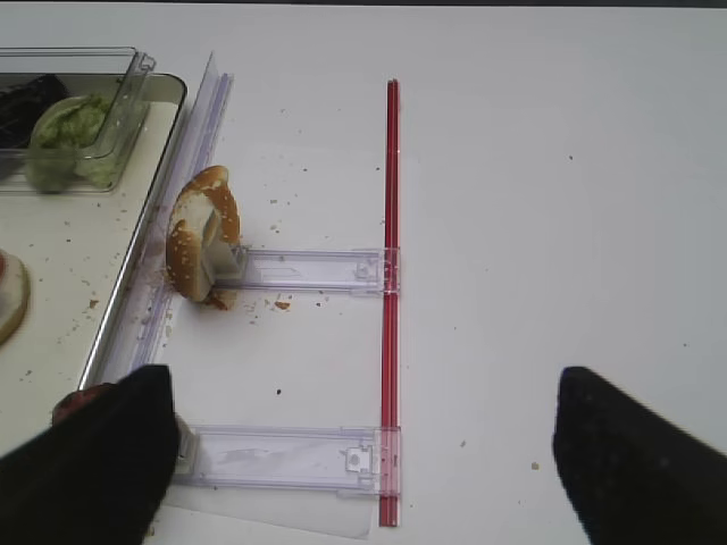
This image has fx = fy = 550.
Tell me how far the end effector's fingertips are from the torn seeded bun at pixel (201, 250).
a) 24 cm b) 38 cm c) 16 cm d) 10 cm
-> a) 24 cm
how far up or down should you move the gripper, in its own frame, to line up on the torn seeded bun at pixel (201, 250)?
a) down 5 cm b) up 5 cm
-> a) down 5 cm
